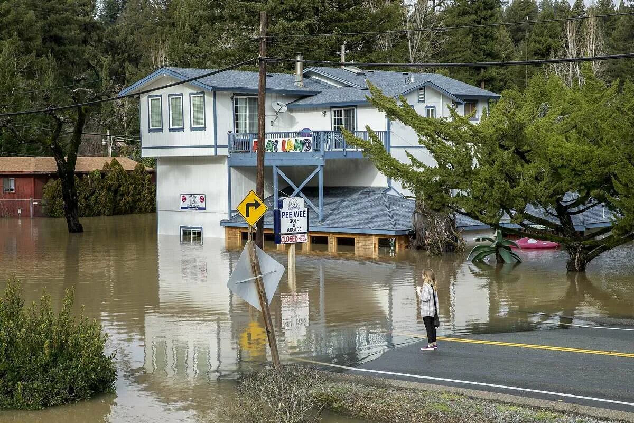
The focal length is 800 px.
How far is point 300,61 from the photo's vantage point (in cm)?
3028

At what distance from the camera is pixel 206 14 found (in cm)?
6091

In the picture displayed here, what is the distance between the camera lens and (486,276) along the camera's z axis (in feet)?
80.7

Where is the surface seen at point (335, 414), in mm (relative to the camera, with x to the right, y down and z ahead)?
(251, 2785, 11016)

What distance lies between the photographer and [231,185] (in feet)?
120

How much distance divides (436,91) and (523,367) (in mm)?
26437

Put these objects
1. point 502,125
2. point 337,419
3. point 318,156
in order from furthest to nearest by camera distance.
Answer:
point 318,156, point 502,125, point 337,419

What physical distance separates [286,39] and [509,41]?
25558mm

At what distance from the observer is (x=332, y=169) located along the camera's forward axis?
37.1 m

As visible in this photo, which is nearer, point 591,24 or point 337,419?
point 337,419

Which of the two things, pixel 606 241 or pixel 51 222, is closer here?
pixel 606 241

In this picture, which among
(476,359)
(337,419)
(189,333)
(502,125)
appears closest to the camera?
(337,419)

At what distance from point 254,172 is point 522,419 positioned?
28719mm

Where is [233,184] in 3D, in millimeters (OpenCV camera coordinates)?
(-3821, -1242, 36562)

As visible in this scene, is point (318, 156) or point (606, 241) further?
point (318, 156)

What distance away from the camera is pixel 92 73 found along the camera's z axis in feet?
246

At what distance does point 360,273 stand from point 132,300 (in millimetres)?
7642

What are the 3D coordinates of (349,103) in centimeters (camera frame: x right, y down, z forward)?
(147, -485, 3616)

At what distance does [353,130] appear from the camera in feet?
119

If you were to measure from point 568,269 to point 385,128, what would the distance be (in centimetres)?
1232

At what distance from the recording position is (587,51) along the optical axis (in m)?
65.2

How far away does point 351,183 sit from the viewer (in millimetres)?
36469

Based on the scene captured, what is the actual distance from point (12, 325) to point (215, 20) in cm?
5285
